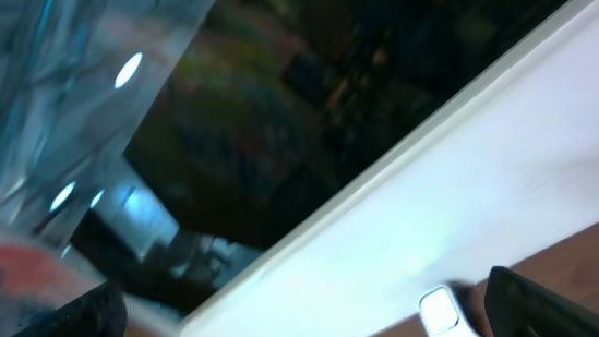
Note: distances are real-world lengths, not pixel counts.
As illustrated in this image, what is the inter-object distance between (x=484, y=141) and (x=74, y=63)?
0.80 meters

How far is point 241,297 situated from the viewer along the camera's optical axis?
38.69 inches

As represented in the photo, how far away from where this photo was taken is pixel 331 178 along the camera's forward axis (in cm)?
79.4

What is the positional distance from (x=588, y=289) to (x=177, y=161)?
86.2cm

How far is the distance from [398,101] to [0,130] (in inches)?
35.05

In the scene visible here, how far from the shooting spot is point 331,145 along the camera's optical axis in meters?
0.75

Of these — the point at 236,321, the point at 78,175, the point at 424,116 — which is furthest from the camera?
the point at 236,321

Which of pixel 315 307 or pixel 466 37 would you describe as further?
pixel 315 307

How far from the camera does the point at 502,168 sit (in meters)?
0.65

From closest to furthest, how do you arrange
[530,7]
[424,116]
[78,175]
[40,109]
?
[530,7], [424,116], [40,109], [78,175]

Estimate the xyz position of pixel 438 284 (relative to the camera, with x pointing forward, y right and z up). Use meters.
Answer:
(0.834, 0.328, -0.274)

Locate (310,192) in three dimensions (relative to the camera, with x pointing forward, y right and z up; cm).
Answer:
(82.1, 2.5, -5.6)

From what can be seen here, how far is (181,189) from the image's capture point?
86.2 centimetres

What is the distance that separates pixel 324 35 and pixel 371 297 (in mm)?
635

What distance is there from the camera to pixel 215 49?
2.247ft

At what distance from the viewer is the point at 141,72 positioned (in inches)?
28.21

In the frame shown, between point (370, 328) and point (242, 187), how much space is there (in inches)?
20.84

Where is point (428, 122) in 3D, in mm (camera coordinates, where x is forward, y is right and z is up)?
(663, 240, 85)

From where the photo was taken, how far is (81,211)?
0.94 m

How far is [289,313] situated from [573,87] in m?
0.82

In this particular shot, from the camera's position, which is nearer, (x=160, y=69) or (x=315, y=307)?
(x=160, y=69)

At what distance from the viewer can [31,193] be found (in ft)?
3.00

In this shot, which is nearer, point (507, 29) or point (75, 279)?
point (507, 29)
